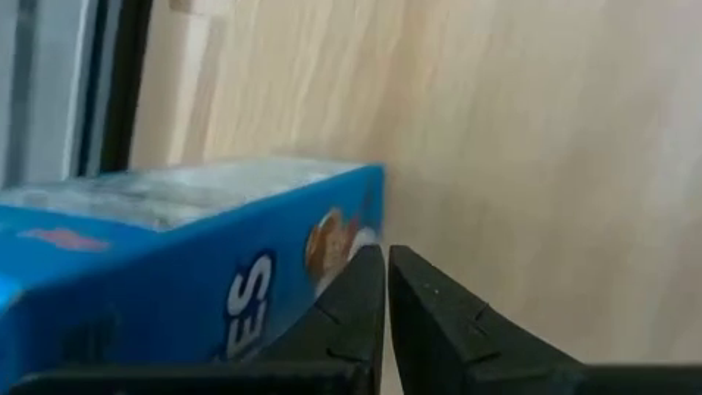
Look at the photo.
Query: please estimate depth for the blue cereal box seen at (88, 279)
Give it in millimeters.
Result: 54
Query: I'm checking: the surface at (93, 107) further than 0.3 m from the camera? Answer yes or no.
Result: No
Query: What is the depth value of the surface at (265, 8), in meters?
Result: 0.158
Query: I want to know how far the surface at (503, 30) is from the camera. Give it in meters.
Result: 0.137
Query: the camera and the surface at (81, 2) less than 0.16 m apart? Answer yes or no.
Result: No
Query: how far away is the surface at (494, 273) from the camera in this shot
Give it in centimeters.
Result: 14.9
